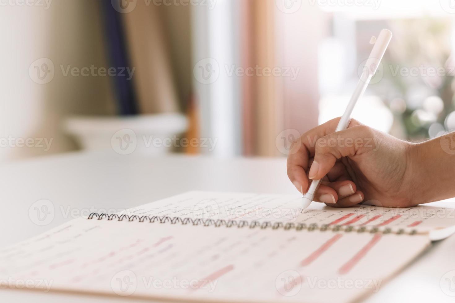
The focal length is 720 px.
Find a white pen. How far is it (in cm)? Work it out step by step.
Position in the image: (355, 97)
Edge pixels: (303, 207), (387, 30)
Size in pixels = sqrt((387 - 303)**2 + (207 - 30)**2) = 196 px
Actual size ~ 14.8 cm
Distance = focal length * actual size / size in pixels = 720 * 14.8 / 196 = 54.4 cm
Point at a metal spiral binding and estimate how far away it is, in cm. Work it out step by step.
Position in the image: (246, 224)
Edge pixels: (89, 217), (417, 231)
Size in pixels = sqrt((417 - 89)**2 + (231 - 217)**2) = 328 px
Actual size ~ 21.0 cm
Distance = focal length * actual size / size in pixels = 720 * 21.0 / 328 = 46.1 cm
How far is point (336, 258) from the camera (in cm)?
40.4
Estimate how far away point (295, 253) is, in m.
0.41
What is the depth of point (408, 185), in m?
0.53
